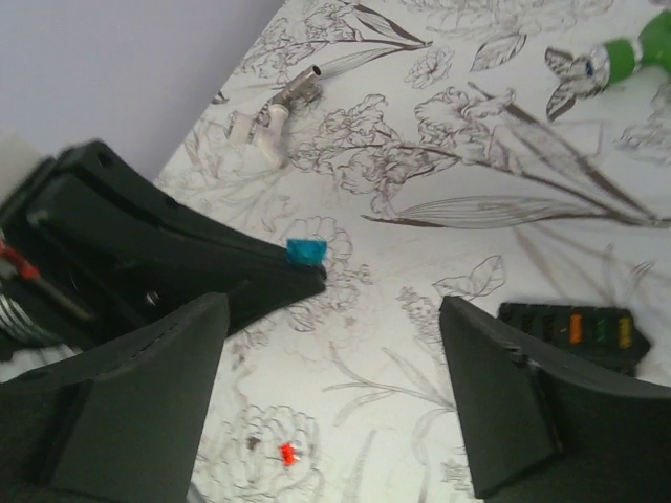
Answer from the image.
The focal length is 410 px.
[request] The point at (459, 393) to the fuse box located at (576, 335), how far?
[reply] Roughly 20.8 cm in a straight line.
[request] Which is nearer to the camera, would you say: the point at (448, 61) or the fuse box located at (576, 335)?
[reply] That would be the fuse box located at (576, 335).
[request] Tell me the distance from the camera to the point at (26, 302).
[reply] The camera is 15.7 cm from the point at (26, 302).
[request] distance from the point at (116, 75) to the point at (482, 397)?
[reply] I get 69.0 cm.
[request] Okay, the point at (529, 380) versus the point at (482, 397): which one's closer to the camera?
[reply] The point at (529, 380) is closer.
